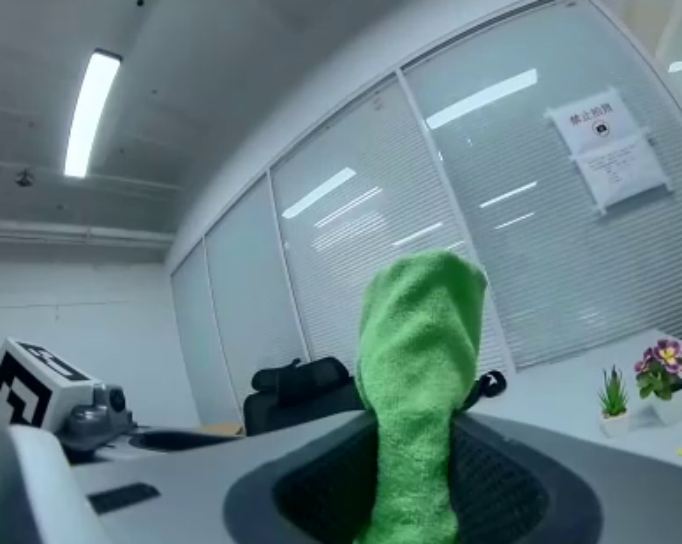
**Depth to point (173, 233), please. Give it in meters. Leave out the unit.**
3.132

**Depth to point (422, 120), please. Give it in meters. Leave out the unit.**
1.153

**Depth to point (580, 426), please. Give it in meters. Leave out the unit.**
0.346

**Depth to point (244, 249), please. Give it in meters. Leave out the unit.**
2.061

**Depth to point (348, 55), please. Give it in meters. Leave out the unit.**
1.487

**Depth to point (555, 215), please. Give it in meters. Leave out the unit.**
0.779

